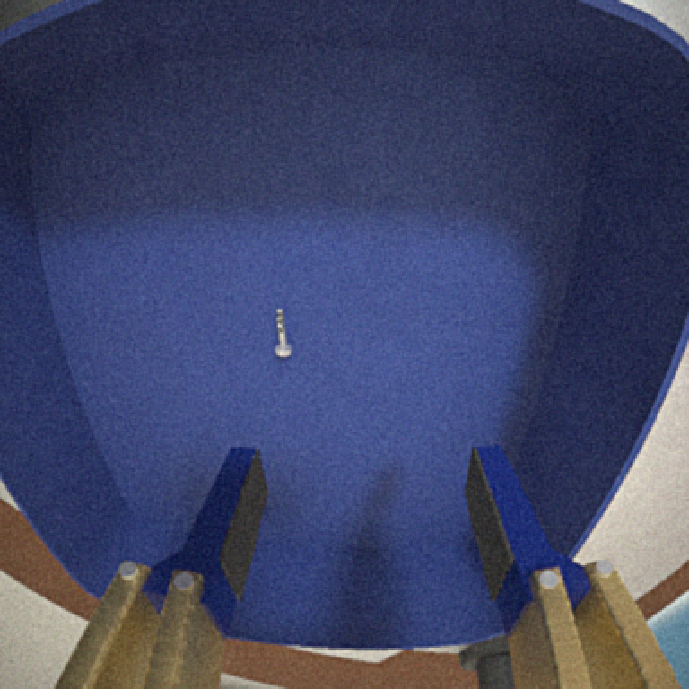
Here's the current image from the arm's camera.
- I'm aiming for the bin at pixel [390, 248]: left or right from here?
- right
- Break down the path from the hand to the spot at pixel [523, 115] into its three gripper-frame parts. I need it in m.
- 0.06 meters to the right; 0.12 meters up; 0.06 meters forward
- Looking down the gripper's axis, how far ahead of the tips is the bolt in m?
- 0.06 meters
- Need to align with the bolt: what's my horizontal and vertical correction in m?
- 0.04 meters to the left; 0.02 meters up
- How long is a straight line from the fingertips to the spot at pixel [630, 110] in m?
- 0.16 meters
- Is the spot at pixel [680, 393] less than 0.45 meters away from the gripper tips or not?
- yes
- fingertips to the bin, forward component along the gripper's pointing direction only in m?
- 0.07 meters
